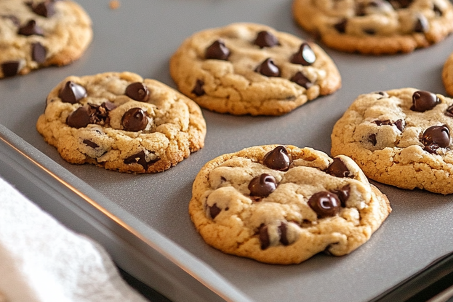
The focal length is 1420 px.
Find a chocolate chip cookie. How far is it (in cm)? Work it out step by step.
Pixel: (285, 204)
Edges: (191, 202), (389, 207)
Span in the image = √((389 - 191)² + (207 - 202)²) = 198 px
Actual span ≈ 8.8 cm
Distance from the camera = focal length × actual span / span in the image = 1420 × 8.8 / 198 = 63.1 cm
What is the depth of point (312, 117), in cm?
71.5
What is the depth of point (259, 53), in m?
0.745
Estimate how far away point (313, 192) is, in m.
0.632
